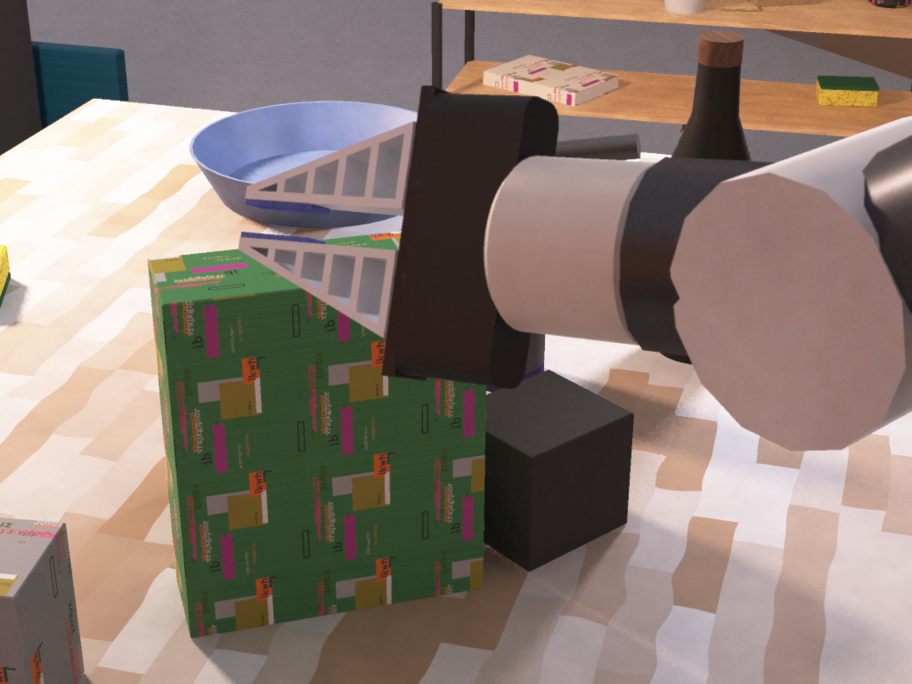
The real-world distance between the box at (553, 468) and the surface at (212, 592) is approximately 19.7cm.
The depth of the surface at (391, 600) is 84.9cm.
Looking at the surface at (420, 528) and the surface at (162, 58), the camera sits closer to the surface at (420, 528).
